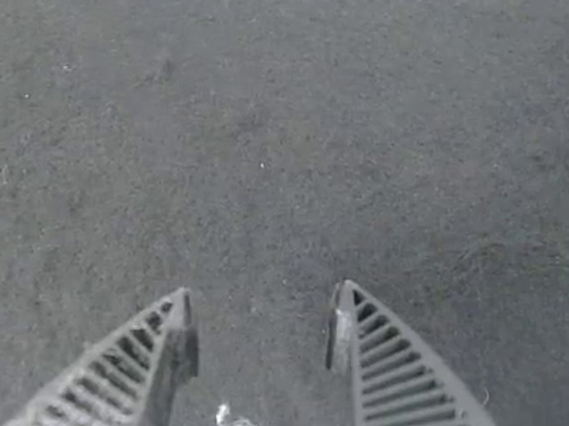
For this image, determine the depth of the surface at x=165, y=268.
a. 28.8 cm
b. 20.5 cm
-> b.
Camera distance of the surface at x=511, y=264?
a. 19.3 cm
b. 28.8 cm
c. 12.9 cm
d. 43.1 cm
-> a.
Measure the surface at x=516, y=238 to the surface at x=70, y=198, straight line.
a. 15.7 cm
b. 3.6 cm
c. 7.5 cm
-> a.
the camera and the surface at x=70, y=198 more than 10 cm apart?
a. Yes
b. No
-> a.
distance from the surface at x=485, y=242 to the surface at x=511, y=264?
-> 1.0 cm
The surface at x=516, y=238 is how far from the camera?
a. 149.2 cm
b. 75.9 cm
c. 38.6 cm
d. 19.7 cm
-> d.
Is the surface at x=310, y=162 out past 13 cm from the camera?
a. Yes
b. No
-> a.
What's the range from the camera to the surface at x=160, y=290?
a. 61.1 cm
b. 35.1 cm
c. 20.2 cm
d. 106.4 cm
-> c.
